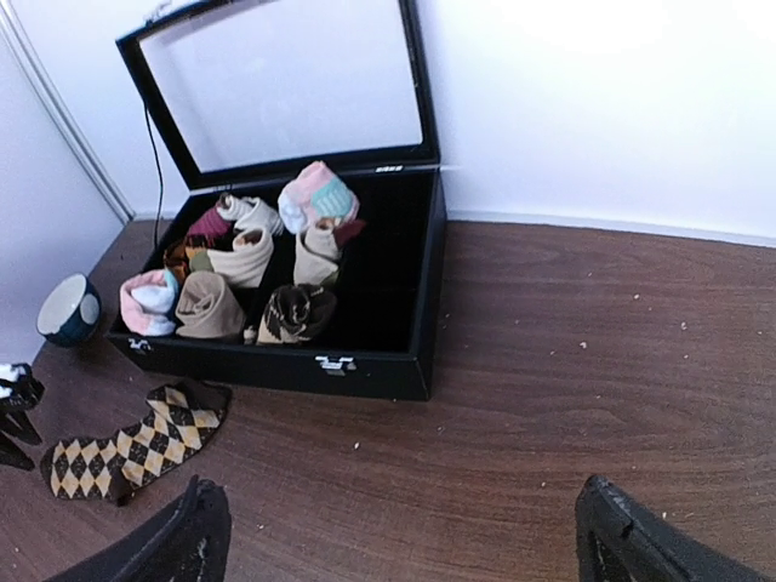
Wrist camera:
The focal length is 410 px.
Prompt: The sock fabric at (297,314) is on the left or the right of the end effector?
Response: left

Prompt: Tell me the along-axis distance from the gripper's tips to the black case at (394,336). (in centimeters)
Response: approx. 24.7 cm

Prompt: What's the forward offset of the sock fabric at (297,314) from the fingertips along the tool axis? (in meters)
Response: approx. 0.243 m

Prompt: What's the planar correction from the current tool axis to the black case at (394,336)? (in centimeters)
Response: 0.2 cm left, then 9.4 cm down

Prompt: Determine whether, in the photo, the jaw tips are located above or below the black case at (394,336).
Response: below

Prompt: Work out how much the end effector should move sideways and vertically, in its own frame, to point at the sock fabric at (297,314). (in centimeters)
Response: 8.5 cm left, then 7.1 cm down

